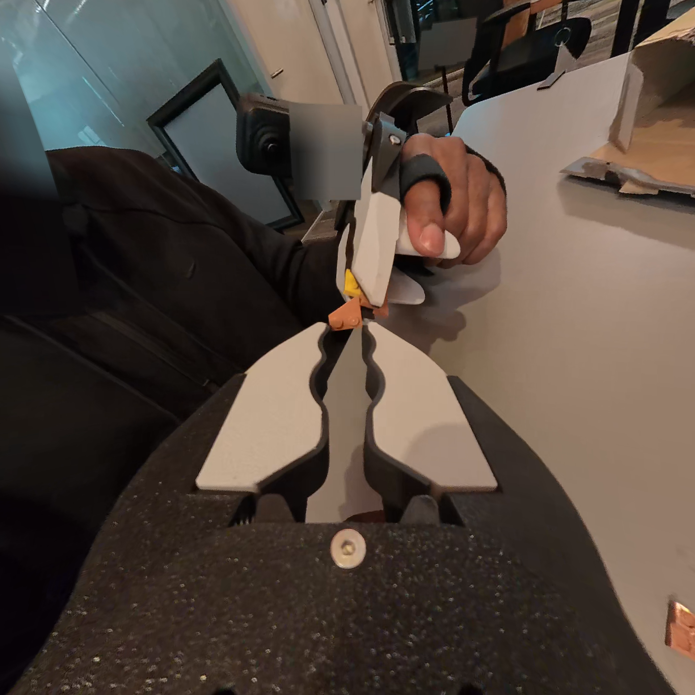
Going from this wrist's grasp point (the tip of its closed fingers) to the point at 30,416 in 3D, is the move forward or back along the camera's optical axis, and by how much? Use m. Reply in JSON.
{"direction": "forward", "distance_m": 0.058}

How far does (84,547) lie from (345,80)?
3377 mm

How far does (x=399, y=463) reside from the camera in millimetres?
68

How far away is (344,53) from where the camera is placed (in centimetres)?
246.1

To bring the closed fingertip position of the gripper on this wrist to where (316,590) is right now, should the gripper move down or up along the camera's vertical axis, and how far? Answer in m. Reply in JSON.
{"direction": "down", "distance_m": 0.047}

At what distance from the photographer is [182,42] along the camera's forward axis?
1811 millimetres

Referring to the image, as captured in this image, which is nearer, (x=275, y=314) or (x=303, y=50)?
(x=275, y=314)

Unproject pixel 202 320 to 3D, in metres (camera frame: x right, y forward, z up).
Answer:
(-0.152, 0.307, 0.029)

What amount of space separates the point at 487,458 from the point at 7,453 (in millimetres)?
288

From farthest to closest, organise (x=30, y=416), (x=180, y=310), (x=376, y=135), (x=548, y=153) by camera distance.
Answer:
1. (x=548, y=153)
2. (x=180, y=310)
3. (x=30, y=416)
4. (x=376, y=135)

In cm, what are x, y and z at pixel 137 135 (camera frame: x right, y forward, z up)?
(-161.5, 224.5, 163.5)

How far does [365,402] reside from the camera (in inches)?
9.66

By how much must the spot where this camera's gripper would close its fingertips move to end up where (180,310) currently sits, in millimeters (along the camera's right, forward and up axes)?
(-168, 150, 28)

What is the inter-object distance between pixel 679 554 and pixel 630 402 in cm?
7.5

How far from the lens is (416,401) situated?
8.5 centimetres

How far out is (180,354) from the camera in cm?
28.1

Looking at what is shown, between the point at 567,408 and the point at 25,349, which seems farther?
the point at 25,349

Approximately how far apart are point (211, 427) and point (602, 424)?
0.210 m

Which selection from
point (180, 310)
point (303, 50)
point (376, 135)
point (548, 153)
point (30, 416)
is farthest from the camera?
point (303, 50)

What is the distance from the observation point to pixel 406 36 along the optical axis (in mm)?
1267

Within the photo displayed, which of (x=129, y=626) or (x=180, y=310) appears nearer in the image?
(x=129, y=626)

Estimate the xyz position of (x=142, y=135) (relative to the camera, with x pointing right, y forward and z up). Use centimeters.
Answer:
(-157.8, 224.3, 163.3)

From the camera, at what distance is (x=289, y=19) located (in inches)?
80.77

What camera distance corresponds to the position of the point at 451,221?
7.21 inches

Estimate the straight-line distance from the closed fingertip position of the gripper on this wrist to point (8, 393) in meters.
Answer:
0.240

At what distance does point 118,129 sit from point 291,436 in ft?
10.617

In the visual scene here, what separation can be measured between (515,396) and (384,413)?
16.0 cm
